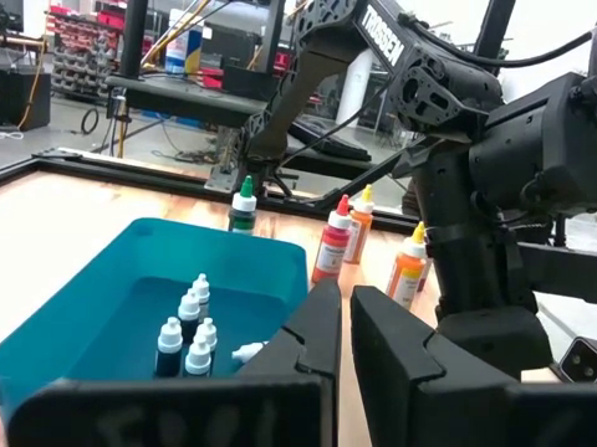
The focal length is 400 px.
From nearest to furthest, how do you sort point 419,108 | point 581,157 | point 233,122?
point 581,157, point 419,108, point 233,122

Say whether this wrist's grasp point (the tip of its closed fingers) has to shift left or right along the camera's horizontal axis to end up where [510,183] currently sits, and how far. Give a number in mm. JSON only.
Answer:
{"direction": "right", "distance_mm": 115}

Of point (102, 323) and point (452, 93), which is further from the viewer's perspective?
point (102, 323)

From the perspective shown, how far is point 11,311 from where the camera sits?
42.4 cm

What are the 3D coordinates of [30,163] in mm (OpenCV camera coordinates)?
(-580, -131, 890)

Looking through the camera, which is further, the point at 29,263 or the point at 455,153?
the point at 29,263

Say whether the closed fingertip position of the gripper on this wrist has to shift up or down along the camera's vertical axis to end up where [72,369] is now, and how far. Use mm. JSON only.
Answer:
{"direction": "down", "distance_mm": 111}

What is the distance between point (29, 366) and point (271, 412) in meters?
0.324

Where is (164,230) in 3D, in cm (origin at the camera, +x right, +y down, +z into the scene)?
(-18.2, 0.9, 55.9)

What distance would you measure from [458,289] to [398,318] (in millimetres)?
211

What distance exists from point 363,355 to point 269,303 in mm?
497

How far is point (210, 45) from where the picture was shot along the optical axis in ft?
9.336

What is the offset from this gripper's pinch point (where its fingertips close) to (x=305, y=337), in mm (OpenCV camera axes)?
(-13, 0, -38)

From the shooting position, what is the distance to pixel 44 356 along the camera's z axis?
30.6 centimetres

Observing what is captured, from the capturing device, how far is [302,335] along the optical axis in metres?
0.071

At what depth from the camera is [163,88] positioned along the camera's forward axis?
1760 millimetres

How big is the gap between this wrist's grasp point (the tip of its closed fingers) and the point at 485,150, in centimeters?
18.7

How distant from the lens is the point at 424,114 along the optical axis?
0.897 ft

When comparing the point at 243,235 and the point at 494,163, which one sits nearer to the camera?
the point at 494,163

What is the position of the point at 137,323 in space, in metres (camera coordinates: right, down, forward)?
(-0.180, 0.112, 0.456)

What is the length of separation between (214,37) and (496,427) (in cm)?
314.6

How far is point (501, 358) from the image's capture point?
218 millimetres

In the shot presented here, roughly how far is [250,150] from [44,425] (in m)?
0.718

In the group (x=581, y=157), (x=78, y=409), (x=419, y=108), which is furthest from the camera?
(x=419, y=108)

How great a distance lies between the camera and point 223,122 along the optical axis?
71.72 inches

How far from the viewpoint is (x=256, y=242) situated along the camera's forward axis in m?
0.567

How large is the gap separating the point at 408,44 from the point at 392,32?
4.0cm
